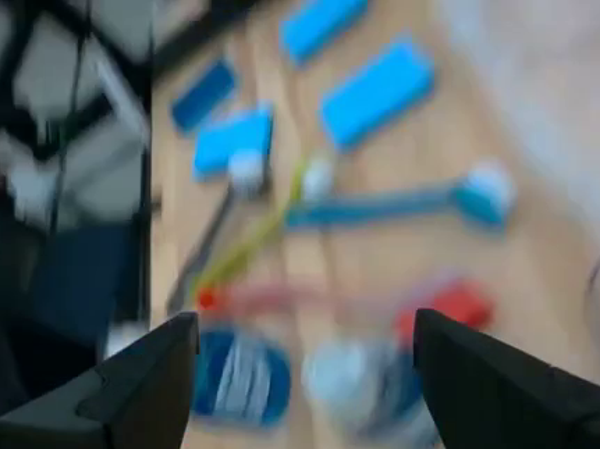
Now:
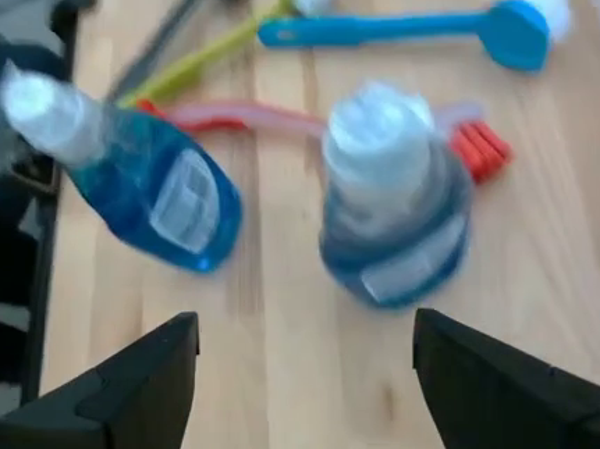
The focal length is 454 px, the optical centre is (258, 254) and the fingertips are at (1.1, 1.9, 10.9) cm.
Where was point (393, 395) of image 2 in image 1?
out of view
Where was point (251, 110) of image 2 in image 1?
[286, 289]
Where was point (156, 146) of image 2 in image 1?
[215, 337]
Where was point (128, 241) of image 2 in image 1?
[206, 423]
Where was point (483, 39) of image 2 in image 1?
[458, 208]
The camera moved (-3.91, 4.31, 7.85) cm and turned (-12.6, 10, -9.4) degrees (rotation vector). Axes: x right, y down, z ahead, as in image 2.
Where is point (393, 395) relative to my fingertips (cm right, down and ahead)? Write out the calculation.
In image 1: out of view, so can't triangulate
Estimated depth ≈ 25.6 cm
Right of the camera = (x − centre x) × depth / focal length = (393 − 258) × 25.6 / 454 = 7.6 cm
Down from the camera = (y − centre y) × depth / focal length = (395 − 254) × 25.6 / 454 = 8.0 cm
Offset = (right, down, depth) − fingertips = (7.6, 8.0, 25.6) − (1.1, 1.9, 10.9) = (6.5, 6.1, 14.7) cm
Is that point where the fingertips would close? no
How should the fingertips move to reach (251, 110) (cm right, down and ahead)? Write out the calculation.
In image 1: (286, 289)
Lens distortion: small
Without the rotation = (286, 289) rotated by (12.6, -10, 9.4) degrees = (209, 186)
Disparity in y = 186 − 110 = 76 px
Pixels from centre = 186 − 254 = -68 px
Depth = (focal length × move down − pixels from centre × move ahead) / disparity = (454 × 4.31 − (-68) × 7.85) / 76 = (1956.74 − (-533.8)) / 76 = 2490.54 / 76 = 32.8 cm
Right of the camera = (x − centre x) × depth / focal length = (251 − 258) × 32.8 / 454 = -0.5 cm
Down from the camera = (y − centre y) × depth / focal length = (110 − 254) × 32.8 / 454 = -10.4 cm
Offset = (right, down, depth) − fingertips = (-0.5, -10.4, 32.8) − (1.1, 1.9, 10.9) = (-1.6, -12.3, 21.9) cm
Is that point where the fingertips would close? no
